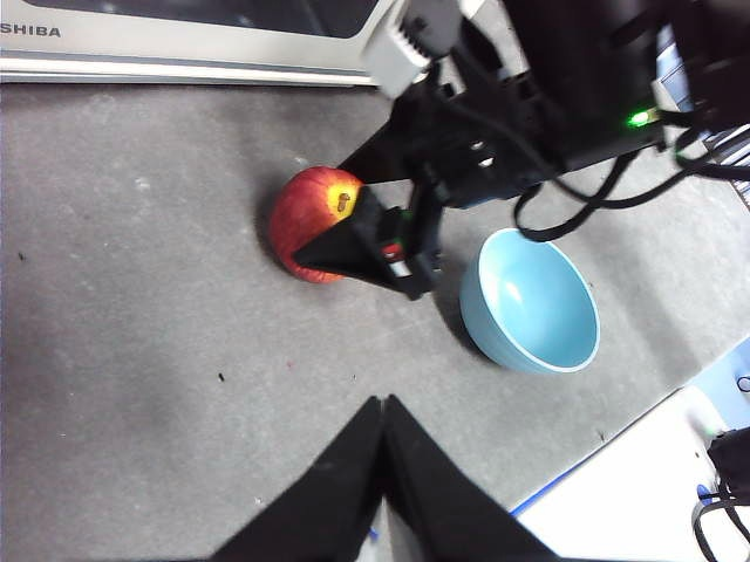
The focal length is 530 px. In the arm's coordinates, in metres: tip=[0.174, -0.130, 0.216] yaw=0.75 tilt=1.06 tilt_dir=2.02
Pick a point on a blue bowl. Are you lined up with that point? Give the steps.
Blue bowl: pixel (531, 303)
Spot straight below the gripper: (201, 551)
Offset right in the image ~ 0.239 m
Offset up in the image ~ 0.210 m
Image right, in the arm's axes = (cos(yaw), sin(yaw)) = (cos(0.75), sin(0.75)) = (0.732, 0.682)
Image up, in the arm's axes = (-sin(yaw), cos(yaw)) = (-0.682, 0.732)
Move = offset right * image right + offset up * image up = 0.239 * (0.732, 0.682) + 0.210 * (-0.682, 0.732) = (0.032, 0.317) m
Goal = tip + move = (0.174, -0.130) + (0.032, 0.317) = (0.206, 0.187) m
Length of the move = sqrt(0.032**2 + 0.317**2) = 0.319 m
Lined up (within 0.02 m)? 0.319 >= 0.02, so no
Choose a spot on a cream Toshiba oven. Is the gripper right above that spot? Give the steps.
Cream Toshiba oven: pixel (177, 53)
Spot straight below the gripper: (201, 551)
Offset right in the image ~ -0.085 m
Offset up in the image ~ 0.283 m
Image right, in the arm's axes = (cos(yaw), sin(yaw)) = (cos(0.75), sin(0.75)) = (0.732, 0.682)
Image up, in the arm's axes = (-sin(yaw), cos(yaw)) = (-0.682, 0.732)
Move = offset right * image right + offset up * image up = -0.085 * (0.732, 0.682) + 0.283 * (-0.682, 0.732) = (-0.255, 0.149) m
Goal = tip + move = (0.174, -0.130) + (-0.255, 0.149) = (-0.081, 0.019) m
Length of the move = sqrt((-0.255)**2 + 0.149**2) = 0.295 m
Lined up (within 0.02 m)? 0.295 >= 0.02, so no
